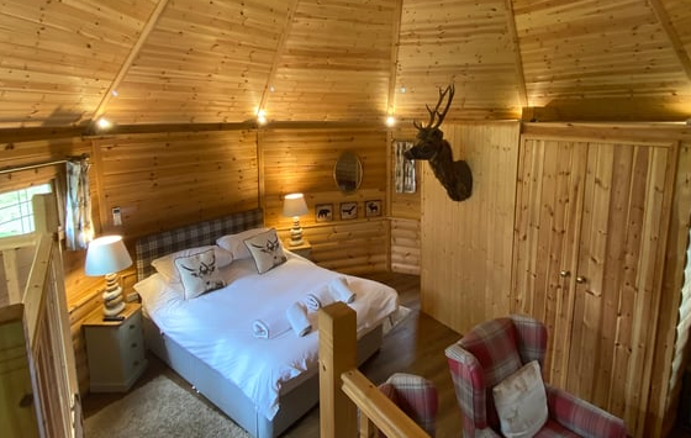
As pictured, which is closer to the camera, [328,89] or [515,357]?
[515,357]

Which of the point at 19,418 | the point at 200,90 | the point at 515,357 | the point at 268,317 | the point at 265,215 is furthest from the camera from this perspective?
the point at 265,215

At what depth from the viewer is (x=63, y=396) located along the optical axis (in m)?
2.10

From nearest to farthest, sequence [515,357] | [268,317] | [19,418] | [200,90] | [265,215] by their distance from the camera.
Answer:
[19,418]
[515,357]
[268,317]
[200,90]
[265,215]

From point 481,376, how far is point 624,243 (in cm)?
172

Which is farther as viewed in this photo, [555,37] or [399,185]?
[399,185]

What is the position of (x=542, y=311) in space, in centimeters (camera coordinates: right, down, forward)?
(186, 87, 406)

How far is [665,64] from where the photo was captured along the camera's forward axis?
3.55m

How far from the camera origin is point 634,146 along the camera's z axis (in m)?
3.17

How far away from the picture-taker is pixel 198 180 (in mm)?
5583

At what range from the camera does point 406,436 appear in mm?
1202

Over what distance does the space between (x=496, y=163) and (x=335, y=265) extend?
10.9 feet

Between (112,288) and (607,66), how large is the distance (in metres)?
5.11

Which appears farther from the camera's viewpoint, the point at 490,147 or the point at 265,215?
the point at 265,215

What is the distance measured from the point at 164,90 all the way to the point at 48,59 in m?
1.34

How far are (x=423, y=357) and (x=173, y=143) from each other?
12.3ft

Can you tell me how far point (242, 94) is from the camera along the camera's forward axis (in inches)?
209

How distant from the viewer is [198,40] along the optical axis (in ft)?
13.5

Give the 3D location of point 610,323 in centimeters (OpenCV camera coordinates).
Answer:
(218, 86, 352)

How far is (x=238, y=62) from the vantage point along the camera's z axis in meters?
4.70

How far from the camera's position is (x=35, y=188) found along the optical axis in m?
4.01

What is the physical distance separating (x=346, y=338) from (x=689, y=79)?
3904 millimetres

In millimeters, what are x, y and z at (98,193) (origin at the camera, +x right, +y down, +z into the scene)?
(-2539, -269, 4655)
